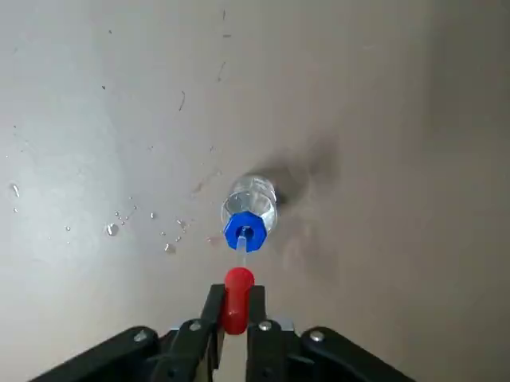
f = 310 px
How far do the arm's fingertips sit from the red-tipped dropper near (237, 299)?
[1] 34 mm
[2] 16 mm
2
